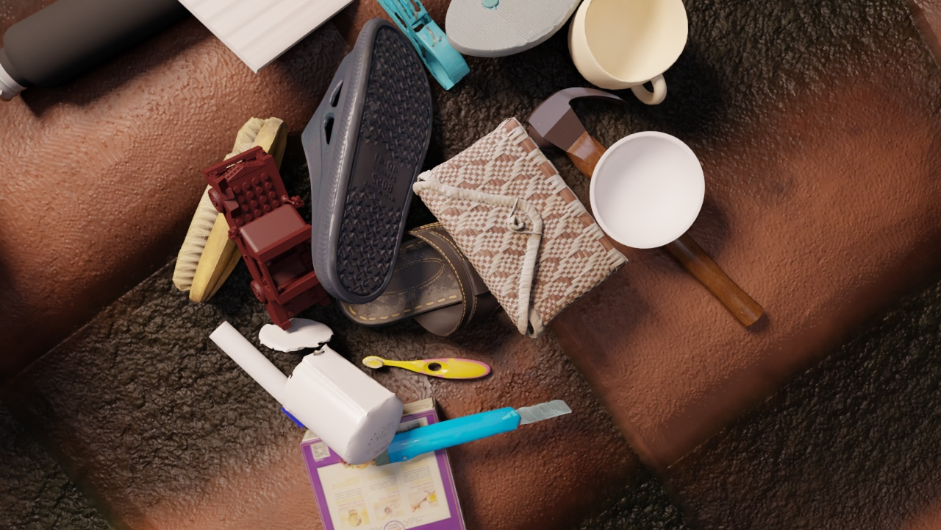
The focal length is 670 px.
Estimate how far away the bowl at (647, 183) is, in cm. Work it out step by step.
Opposite edges: (646, 131), (646, 249)
Actual span across the line of sight ≈ 11.5 cm
Span in the image = 249 - 131 = 118 px
Depth = focal length × actual span / span in the image = 670 × 11.5 / 118 = 65.3 cm
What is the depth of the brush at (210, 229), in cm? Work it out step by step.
Opposite edges: (272, 117), (193, 302)
Actual span across the line of sight ≈ 19.5 cm
Span in the image = √((272 - 193)² + (302 - 117)²) = 201 px
Depth = focal length × actual span / span in the image = 670 × 19.5 / 201 = 65.0 cm
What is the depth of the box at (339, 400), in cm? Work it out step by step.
Opposite edges: (263, 326), (386, 449)
Actual span across the line of sight ≈ 17.1 cm
Span in the image = √((386 - 263)² + (449 - 326)²) = 174 px
Depth = focal length × actual span / span in the image = 670 × 17.1 / 174 = 65.8 cm
